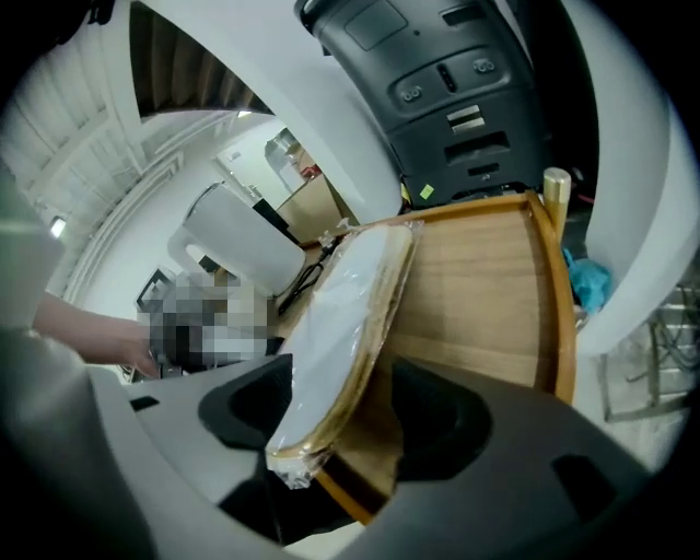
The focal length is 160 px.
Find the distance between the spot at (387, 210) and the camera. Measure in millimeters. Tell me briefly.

The spot at (387, 210) lies at roughly 726 mm from the camera.

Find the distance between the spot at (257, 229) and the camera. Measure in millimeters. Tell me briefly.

The spot at (257, 229) lies at roughly 314 mm from the camera.

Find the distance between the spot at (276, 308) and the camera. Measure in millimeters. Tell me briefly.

The spot at (276, 308) lies at roughly 326 mm from the camera.

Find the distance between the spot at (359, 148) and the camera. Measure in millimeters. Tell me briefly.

The spot at (359, 148) lies at roughly 588 mm from the camera.

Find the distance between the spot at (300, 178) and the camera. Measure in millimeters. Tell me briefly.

The spot at (300, 178) lies at roughly 1165 mm from the camera.

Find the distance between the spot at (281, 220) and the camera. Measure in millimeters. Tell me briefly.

The spot at (281, 220) lies at roughly 622 mm from the camera.

